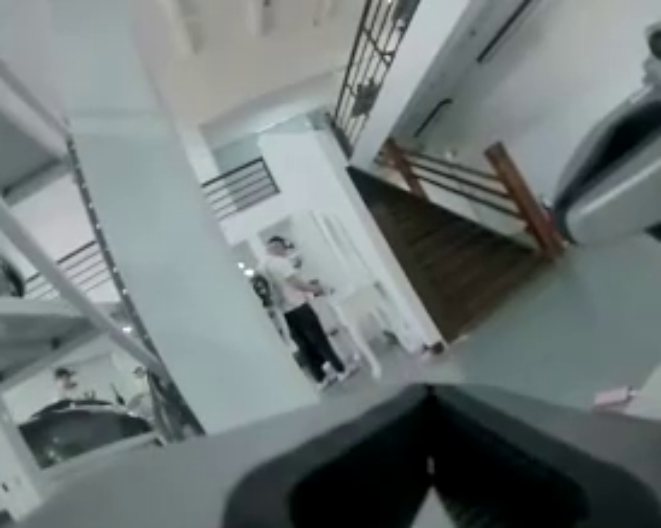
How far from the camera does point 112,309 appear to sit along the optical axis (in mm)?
850

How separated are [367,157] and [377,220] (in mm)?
3419

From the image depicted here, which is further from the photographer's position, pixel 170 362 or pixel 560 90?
pixel 560 90

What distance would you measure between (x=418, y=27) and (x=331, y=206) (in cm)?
203.1

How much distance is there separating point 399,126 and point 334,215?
90.44 inches

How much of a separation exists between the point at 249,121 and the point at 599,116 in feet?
20.376

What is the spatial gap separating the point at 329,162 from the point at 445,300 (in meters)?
1.613

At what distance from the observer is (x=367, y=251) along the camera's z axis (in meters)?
3.069

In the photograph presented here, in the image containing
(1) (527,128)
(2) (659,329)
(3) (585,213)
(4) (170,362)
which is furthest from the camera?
(1) (527,128)

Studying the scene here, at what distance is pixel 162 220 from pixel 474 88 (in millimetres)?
4770

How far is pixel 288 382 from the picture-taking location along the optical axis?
31.01 inches

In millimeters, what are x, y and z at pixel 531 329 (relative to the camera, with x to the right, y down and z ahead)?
(1372, 494, 2281)

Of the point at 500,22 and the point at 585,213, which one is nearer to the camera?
the point at 585,213

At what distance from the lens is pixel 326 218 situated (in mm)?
3781

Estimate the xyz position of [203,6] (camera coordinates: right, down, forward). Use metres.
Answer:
(-2.293, -4.133, 5.135)

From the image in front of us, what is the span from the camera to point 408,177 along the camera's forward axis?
16.746ft

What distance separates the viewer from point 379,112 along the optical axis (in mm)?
4826

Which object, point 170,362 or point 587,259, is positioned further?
point 587,259

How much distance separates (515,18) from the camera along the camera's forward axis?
2.720 m

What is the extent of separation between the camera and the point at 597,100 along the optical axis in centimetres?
282.1

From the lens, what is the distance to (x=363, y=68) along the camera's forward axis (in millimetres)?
5100

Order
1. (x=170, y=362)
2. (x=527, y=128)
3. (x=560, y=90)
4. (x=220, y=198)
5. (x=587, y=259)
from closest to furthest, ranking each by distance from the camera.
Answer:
(x=170, y=362) → (x=587, y=259) → (x=560, y=90) → (x=527, y=128) → (x=220, y=198)

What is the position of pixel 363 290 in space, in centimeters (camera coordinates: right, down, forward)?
(28.3, 23.8, 322.6)
